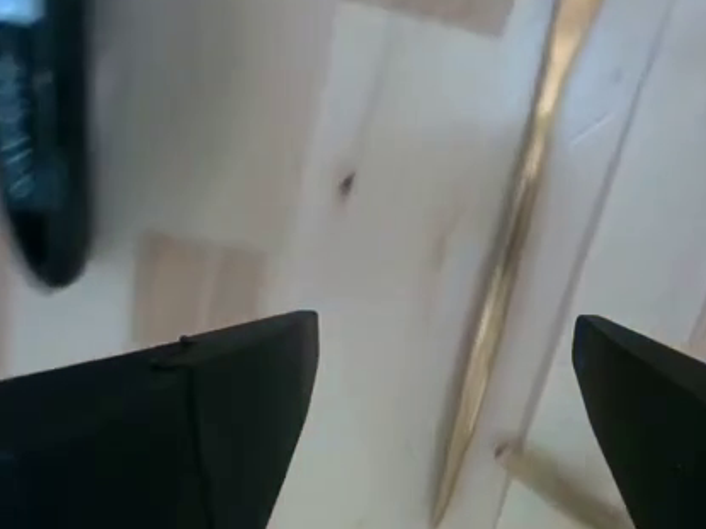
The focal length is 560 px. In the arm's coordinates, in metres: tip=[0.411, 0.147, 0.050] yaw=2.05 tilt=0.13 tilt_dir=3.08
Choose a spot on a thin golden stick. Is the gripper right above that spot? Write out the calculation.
Thin golden stick: at (506, 257)
Going straight down, the gripper lands at: (418, 256)
Offset right in the picture ≈ 0.027 m
Offset up in the picture ≈ -0.002 m
Picture right, in the arm's axes = (cos(yaw), sin(yaw)) = (cos(2.05), sin(2.05)) = (-0.461, 0.887)
Picture up, in the arm's axes = (-sin(yaw), cos(yaw)) = (-0.887, -0.461)
Move = offset right * picture right + offset up * picture up = 0.027 * (-0.461, 0.887) + (-0.002) * (-0.887, -0.461) = (-0.011, 0.025) m
New position = tip + move = (0.411, 0.147) + (-0.011, 0.025) = (0.400, 0.172) m
Length of the move = sqrt((-0.011)^2 + 0.025^2) = 0.027 m
Lined up (within 0.02 m)? 0.027 >= 0.02, so no
